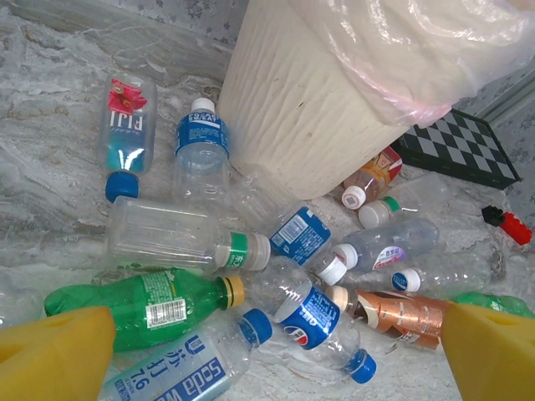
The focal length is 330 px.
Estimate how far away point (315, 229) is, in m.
0.365
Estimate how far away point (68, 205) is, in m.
0.328
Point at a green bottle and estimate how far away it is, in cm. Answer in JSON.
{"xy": [155, 307], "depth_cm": 25.9}
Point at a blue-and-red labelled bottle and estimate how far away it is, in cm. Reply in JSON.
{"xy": [129, 100], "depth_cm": 36.6}
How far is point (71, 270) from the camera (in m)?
0.300
